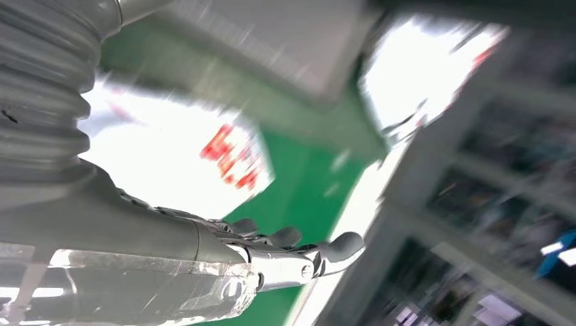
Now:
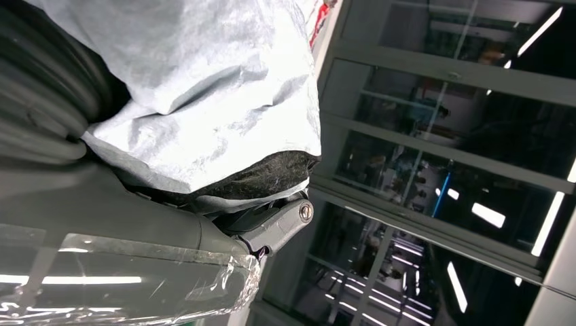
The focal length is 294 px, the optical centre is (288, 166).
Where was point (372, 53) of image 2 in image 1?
[489, 85]
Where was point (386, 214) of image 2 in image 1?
[480, 262]
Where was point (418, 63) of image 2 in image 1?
[548, 101]
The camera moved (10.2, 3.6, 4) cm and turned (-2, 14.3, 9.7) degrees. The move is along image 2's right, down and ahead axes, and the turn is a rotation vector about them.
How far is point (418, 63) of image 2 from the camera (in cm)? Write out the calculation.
Same point in image 1: (548, 101)
Lens distortion: small
Corrected for the turn = (548, 101) rotated by (2, -14.3, -9.7) degrees = (429, 70)
Disparity in x = 429 − 418 = 11 px
Pixels from centre = 429 − 288 = 141 px
Depth = (focal length × move right − pixels from centre × move ahead) ÷ disparity = (294 × 10.2 − 141 × 4) ÷ 11 = (2998.8 − 564) ÷ 11 = 2434.8 ÷ 11 = 221.3 cm
